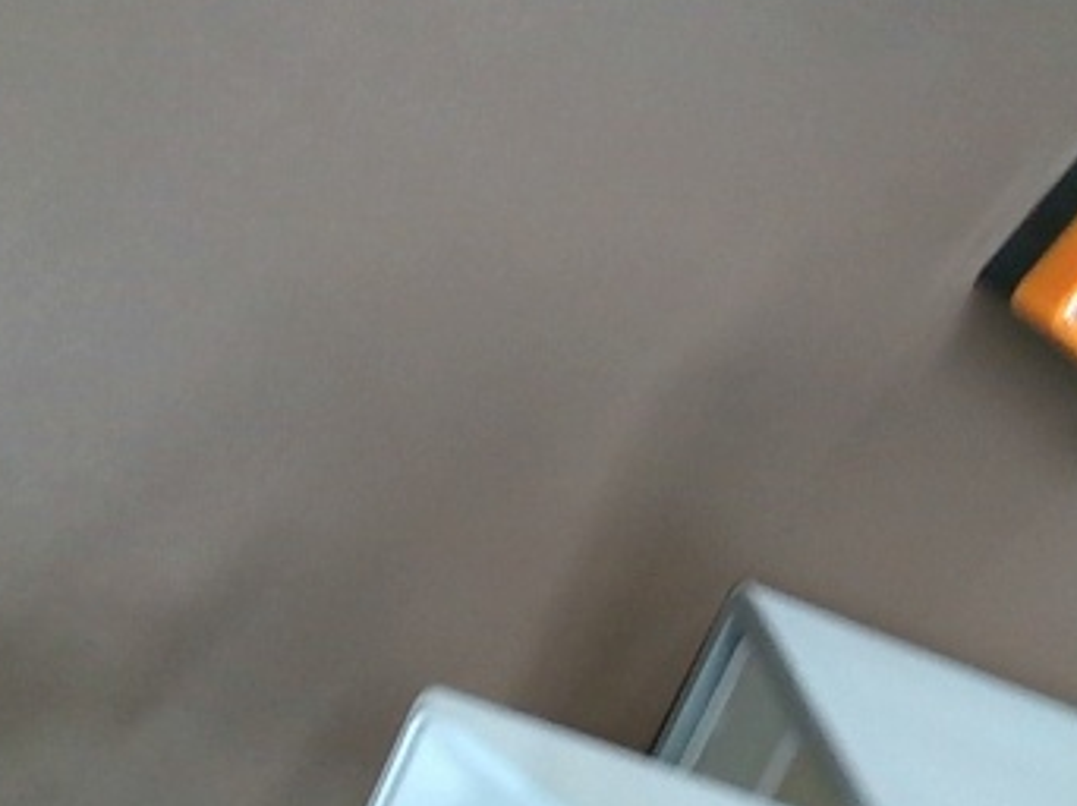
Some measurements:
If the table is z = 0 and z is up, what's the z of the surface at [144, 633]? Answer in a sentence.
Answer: Measured up from the table, the surface at [144, 633] is at 0.0 cm.
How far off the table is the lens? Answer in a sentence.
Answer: The lens's height over the table is 41.3 cm.
